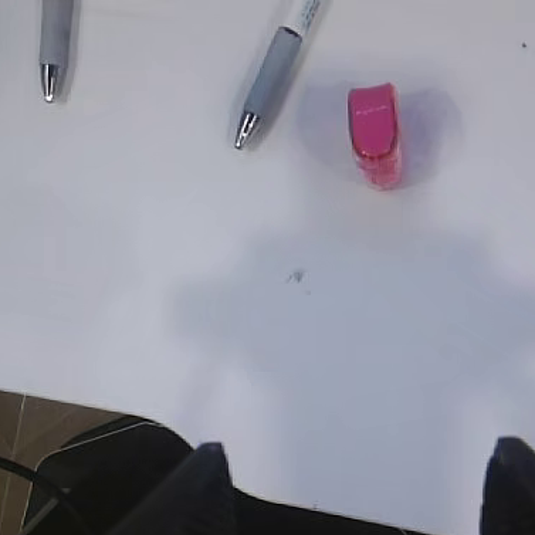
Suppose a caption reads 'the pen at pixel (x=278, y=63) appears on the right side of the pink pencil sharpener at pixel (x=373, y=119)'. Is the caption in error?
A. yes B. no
A
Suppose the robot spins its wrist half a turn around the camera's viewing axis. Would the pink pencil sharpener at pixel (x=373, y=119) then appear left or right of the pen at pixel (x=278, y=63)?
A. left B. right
A
